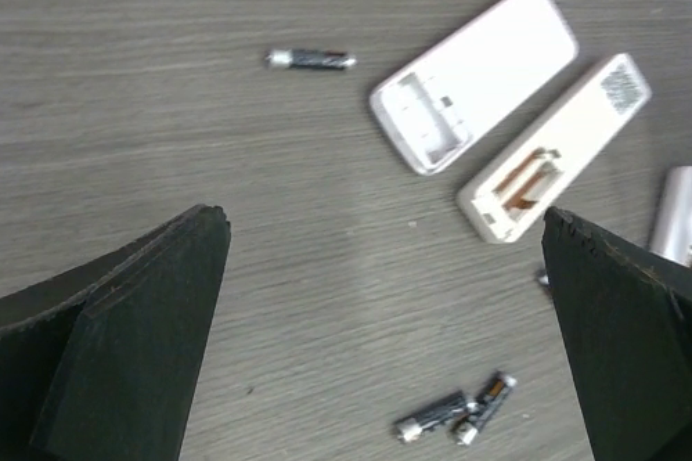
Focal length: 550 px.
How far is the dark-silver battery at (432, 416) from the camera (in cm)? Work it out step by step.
Real size ≈ 4.2 cm
Edges: (396, 435), (470, 398)
Size in the image = √((470 − 396)² + (435 − 398)²) = 83 px
Distance = focal length × real size ÷ size in the image = 550 × 4.2 ÷ 83 = 27.8 cm
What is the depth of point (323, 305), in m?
0.26
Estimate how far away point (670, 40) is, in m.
0.39
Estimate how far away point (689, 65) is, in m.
0.40
